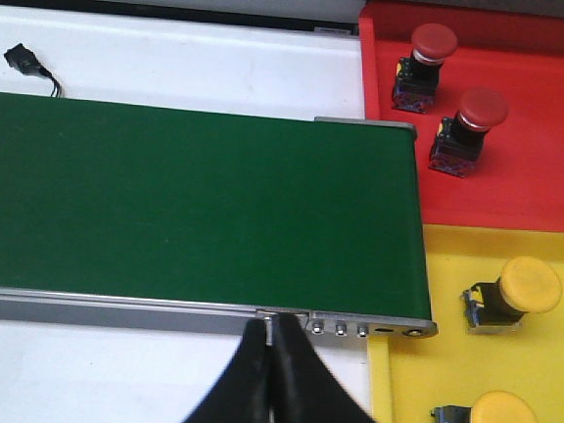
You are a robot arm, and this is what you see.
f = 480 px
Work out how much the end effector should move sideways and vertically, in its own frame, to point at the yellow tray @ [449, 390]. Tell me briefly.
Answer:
The gripper should go 124 millimeters right and 162 millimeters down.
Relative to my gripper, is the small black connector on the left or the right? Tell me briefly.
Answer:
Left, as far as I can tell.
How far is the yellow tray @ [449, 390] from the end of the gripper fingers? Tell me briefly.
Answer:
275 millimeters away.
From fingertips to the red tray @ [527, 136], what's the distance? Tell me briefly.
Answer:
Around 433 millimeters to the red tray @ [527, 136].
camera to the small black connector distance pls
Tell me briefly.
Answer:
It's 451 millimeters away.
